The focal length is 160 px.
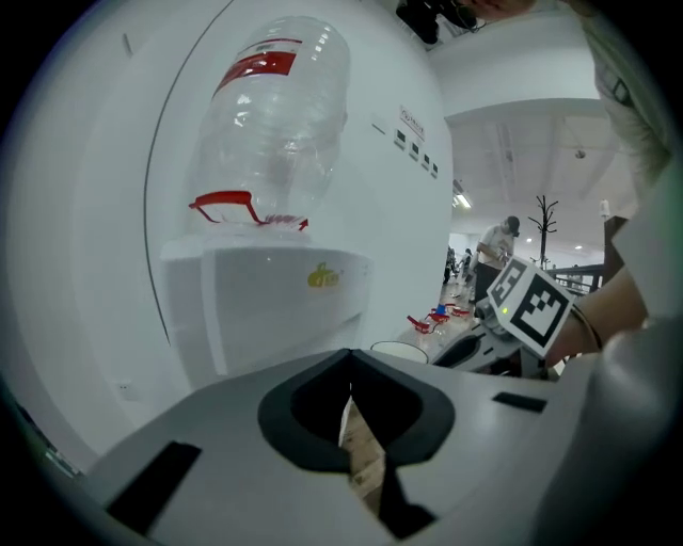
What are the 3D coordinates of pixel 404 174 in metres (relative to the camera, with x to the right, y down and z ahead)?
(0.318, -0.506, 0.721)

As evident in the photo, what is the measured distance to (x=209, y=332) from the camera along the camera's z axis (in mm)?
89

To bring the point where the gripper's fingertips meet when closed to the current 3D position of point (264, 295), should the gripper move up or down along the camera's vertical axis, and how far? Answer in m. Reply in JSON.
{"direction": "up", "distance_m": 0.034}

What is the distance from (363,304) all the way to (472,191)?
6.013m

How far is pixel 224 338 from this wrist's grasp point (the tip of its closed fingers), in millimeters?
96

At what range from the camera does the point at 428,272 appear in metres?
1.028

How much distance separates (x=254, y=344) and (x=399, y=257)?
0.778 metres

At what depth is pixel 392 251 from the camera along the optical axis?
74.8 centimetres

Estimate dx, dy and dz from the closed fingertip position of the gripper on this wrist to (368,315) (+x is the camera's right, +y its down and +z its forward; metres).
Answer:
(0.111, 0.145, 0.620)

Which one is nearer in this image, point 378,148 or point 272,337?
point 272,337

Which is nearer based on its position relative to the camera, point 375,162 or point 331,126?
point 331,126

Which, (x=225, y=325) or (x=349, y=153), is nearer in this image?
(x=225, y=325)

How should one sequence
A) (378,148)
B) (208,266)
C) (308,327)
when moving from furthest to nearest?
(378,148) > (308,327) > (208,266)

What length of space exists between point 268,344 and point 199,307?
7.1 cm

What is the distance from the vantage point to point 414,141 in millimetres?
732

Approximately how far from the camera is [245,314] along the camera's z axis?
112 millimetres

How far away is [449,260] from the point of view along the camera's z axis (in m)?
4.962

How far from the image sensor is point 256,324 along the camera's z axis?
12.0 centimetres

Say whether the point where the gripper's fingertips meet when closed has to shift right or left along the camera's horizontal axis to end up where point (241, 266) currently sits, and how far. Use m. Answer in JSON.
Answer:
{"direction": "left", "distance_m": 0.081}

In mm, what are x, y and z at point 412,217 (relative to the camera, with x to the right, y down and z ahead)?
(377, -303, 810)

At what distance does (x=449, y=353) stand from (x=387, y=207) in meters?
0.646

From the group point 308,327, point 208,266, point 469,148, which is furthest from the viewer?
point 469,148

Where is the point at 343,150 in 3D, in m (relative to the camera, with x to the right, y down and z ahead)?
(0.000, -0.443, 0.502)

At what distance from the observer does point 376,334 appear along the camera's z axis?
793 mm

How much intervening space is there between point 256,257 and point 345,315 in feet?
0.530

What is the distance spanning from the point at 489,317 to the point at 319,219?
48.8 cm

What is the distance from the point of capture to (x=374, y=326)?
30.39 inches
